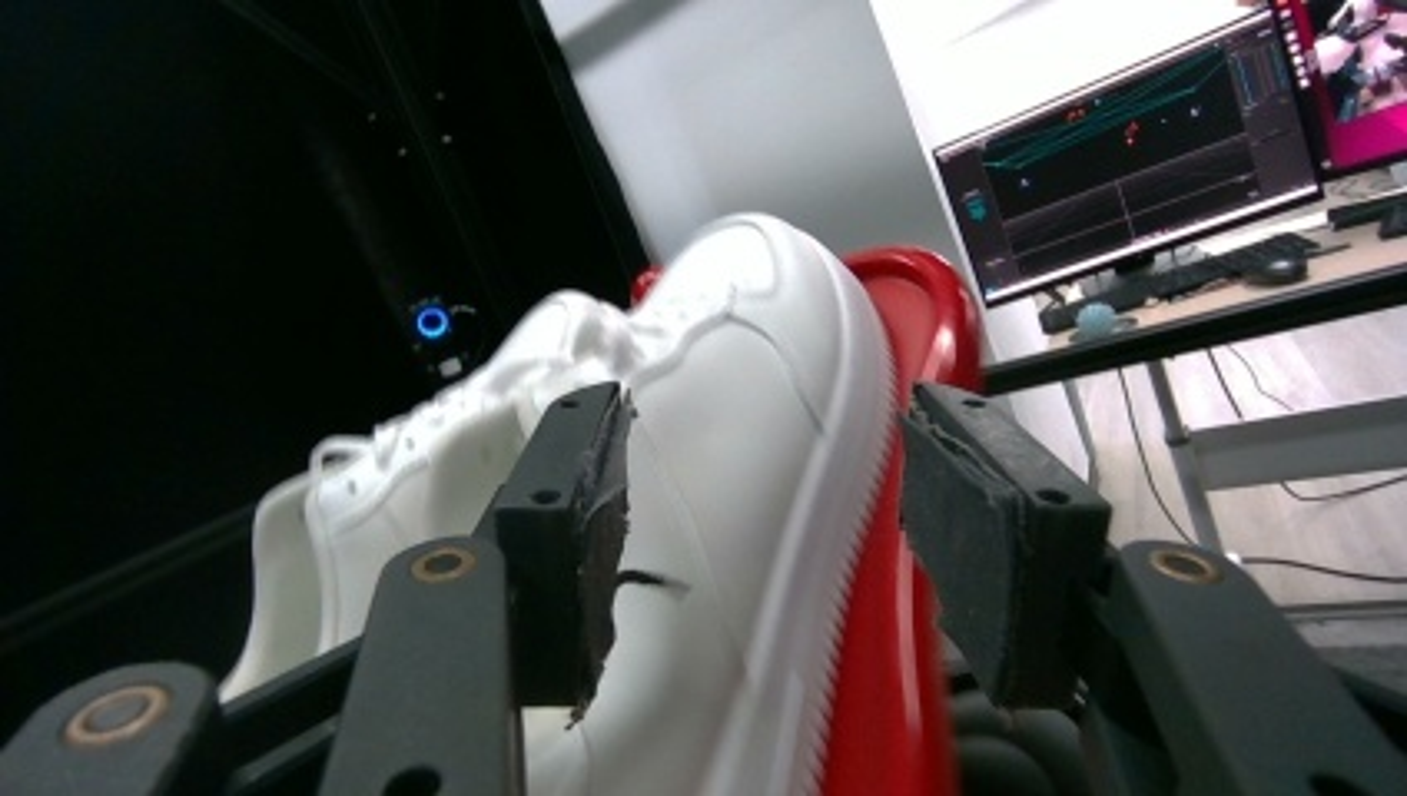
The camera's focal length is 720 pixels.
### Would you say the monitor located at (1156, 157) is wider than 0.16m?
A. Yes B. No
A

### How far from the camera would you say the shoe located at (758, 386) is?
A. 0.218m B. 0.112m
A

